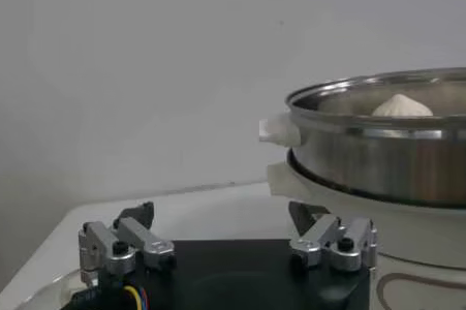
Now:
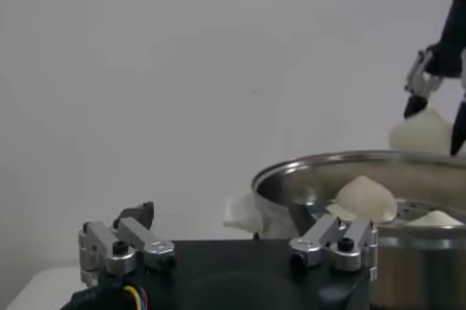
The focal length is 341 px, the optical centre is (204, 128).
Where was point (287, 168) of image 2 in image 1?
[323, 91]
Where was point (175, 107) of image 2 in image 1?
[200, 40]
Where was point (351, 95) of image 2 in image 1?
[386, 21]
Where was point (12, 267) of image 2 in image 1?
[51, 201]
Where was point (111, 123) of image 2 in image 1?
[136, 58]
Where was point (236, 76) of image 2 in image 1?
[262, 5]
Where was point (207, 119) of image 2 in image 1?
[233, 51]
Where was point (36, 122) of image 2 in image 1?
[62, 60]
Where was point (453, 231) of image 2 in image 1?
out of view
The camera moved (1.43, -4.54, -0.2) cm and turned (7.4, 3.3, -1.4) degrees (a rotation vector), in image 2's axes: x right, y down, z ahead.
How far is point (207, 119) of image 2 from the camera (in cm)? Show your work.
In image 1: (233, 51)
Lens distortion: small
Corrected for the turn = (233, 51) rotated by (-7.4, -3.3, 1.4) degrees = (214, 97)
Disparity in y = 97 - 119 = -22 px
Pixels from centre = 97 - 128 = -31 px
Depth = (focal length * move down - pixels from centre * move ahead) / disparity = (341 * (-4.54) - (-31) * (-0.2)) / (-22) = (-1548.14 - 6.2) / (-22) = -1554.34 / (-22) = 70.7 cm
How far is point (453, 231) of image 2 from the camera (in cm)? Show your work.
In image 1: out of view, so can't triangulate
Depth by eye: about 24.2 cm
